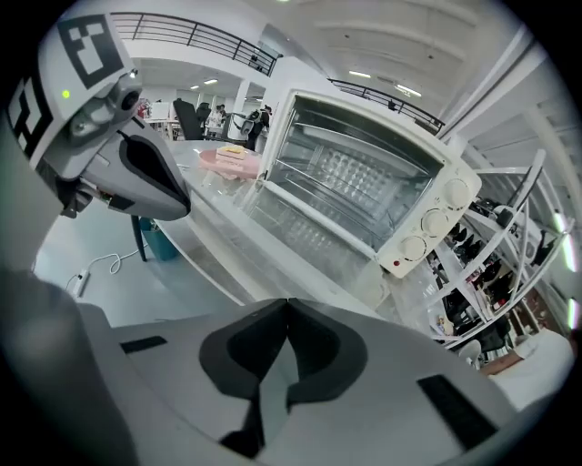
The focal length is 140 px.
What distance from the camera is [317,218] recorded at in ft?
0.991

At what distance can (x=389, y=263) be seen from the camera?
0.242 m

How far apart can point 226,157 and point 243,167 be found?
61 mm

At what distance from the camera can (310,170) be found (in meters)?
0.500

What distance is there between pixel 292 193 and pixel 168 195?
285mm

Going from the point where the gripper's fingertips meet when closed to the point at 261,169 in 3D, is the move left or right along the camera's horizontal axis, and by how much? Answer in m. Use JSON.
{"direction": "left", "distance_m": 0.065}

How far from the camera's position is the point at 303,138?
339 mm

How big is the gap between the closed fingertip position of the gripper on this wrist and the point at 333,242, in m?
0.204

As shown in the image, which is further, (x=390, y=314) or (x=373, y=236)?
(x=373, y=236)

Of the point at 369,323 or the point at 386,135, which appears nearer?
the point at 369,323

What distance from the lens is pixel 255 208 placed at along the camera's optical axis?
281mm

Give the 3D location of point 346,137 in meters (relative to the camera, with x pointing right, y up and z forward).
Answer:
(0.112, 0.184, 0.228)

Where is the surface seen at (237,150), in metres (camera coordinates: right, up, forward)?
(-0.159, 0.245, 0.368)

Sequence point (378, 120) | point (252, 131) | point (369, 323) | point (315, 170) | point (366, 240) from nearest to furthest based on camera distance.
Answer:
point (369, 323) → point (378, 120) → point (366, 240) → point (315, 170) → point (252, 131)

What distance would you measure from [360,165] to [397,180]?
0.130 m

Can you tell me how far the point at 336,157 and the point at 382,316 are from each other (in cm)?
47.4

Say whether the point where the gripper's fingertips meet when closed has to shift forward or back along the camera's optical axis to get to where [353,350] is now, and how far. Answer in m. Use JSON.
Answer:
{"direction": "back", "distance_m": 0.066}

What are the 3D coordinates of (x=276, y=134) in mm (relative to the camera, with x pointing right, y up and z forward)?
(-30, 218, 271)

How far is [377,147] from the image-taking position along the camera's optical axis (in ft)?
0.667

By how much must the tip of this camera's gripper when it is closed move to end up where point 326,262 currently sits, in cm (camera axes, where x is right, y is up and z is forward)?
(7.0, -0.2, 12.6)

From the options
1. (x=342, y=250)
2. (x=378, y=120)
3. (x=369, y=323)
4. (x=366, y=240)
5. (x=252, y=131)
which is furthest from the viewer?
(x=252, y=131)

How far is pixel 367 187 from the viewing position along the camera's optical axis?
413 millimetres

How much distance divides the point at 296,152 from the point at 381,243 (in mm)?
323

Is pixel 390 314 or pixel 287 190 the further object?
pixel 287 190

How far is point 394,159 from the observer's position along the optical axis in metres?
0.203

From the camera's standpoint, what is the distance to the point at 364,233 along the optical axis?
1.117ft

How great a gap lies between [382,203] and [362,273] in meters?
0.290
